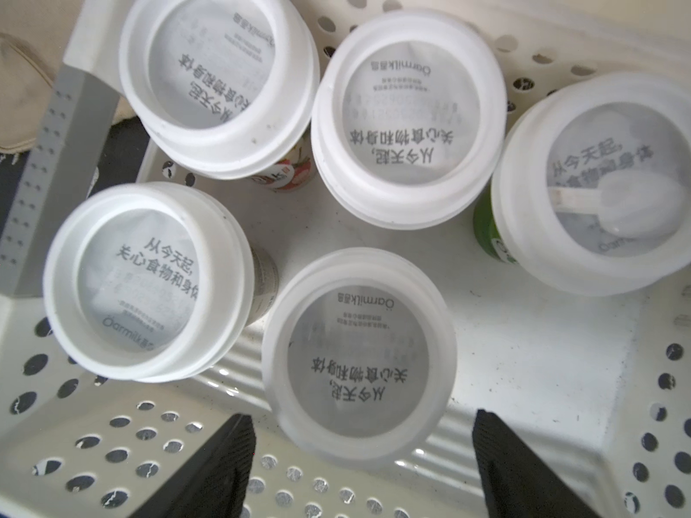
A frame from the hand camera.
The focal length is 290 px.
[INFO] shift to point the gripper at the basket at 141,448: left: 10 cm and down: 4 cm
[INFO] TCP to the basket at 141,448 along tool axis: 2 cm
